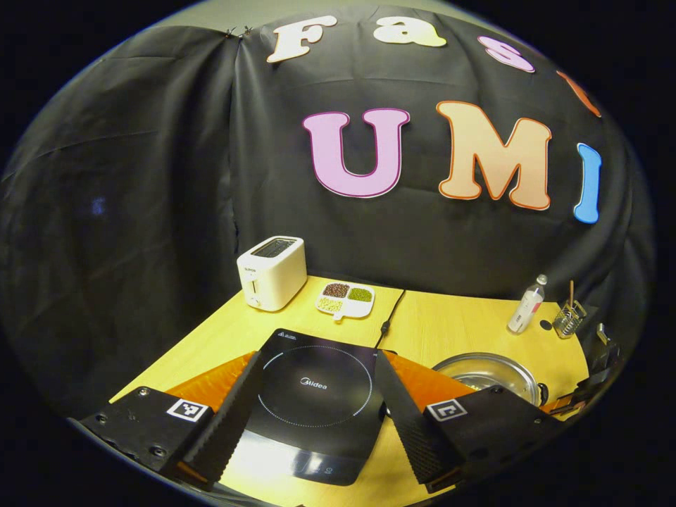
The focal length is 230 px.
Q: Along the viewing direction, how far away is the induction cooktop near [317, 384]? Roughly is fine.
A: I'd estimate 11 in.
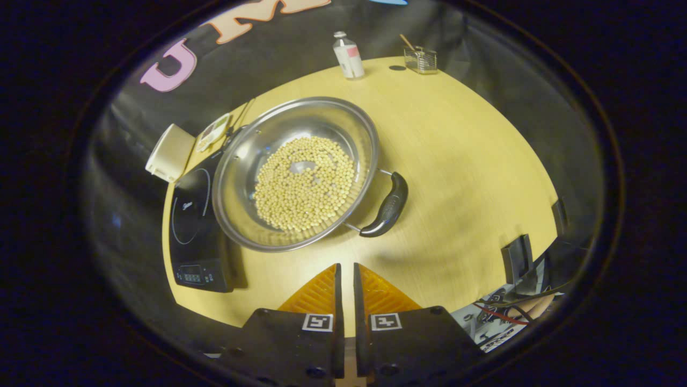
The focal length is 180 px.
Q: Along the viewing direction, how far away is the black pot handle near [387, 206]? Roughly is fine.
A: I'd estimate 6 in.
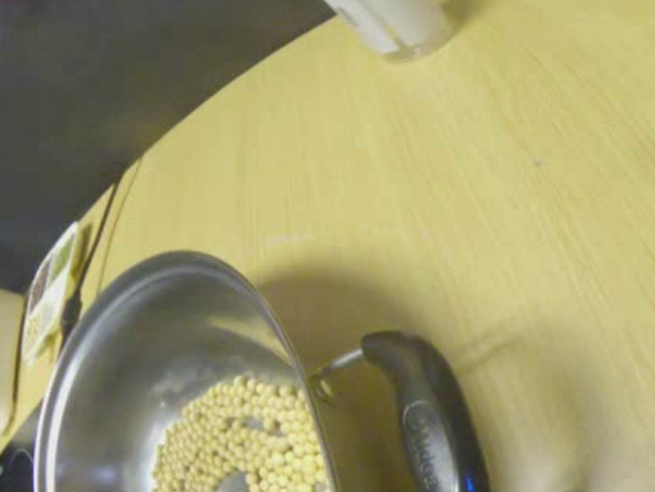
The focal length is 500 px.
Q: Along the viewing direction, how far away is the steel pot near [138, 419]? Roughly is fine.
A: I'd estimate 12 in.
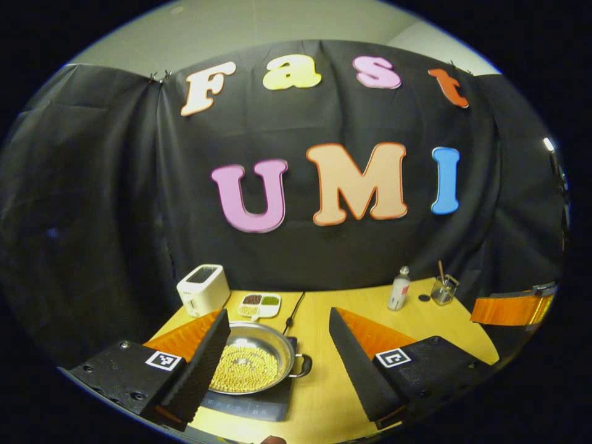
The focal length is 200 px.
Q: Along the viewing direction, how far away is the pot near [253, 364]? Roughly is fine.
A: I'd estimate 14 in.
